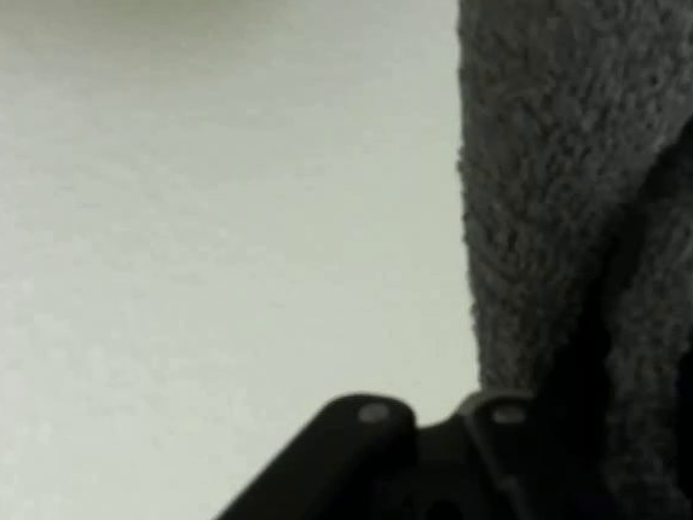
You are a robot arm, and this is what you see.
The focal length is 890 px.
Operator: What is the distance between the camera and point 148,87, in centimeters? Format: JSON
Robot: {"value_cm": 36.5}
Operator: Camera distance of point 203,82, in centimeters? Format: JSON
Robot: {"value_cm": 37.6}
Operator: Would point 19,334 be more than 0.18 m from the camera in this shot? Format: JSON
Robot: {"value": true}
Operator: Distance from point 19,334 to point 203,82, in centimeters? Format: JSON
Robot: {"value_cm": 12.3}
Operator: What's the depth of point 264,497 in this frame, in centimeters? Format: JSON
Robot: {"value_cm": 10.7}
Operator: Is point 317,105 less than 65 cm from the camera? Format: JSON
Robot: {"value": true}
